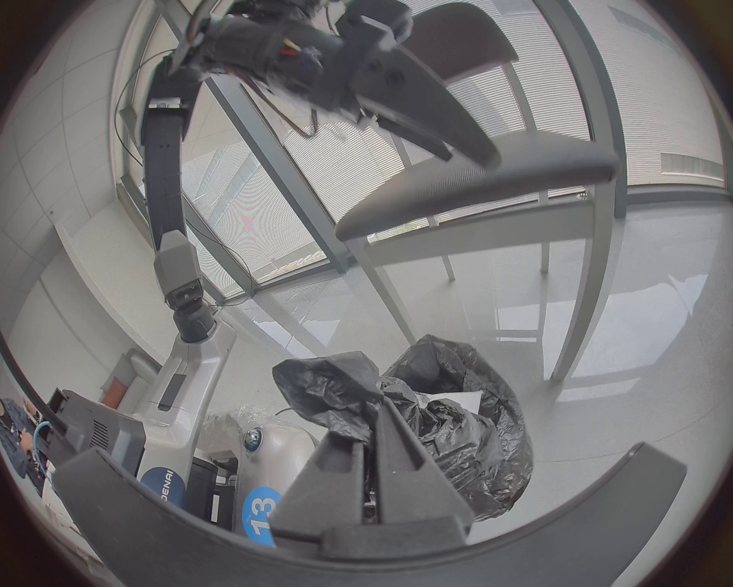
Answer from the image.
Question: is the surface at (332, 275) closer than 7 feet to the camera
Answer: Yes.

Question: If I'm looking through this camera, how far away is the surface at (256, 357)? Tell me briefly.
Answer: Around 3 feet.

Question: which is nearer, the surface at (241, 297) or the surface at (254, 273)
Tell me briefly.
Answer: The nearer one is the surface at (254, 273).

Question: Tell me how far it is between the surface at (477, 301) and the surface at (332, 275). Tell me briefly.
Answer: About 3 feet.

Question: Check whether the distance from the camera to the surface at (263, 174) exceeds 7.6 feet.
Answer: No.

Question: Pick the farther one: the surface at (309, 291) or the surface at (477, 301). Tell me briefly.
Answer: The surface at (309, 291) is deeper.

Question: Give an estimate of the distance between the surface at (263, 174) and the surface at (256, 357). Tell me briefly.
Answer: Straight line: 4 feet.

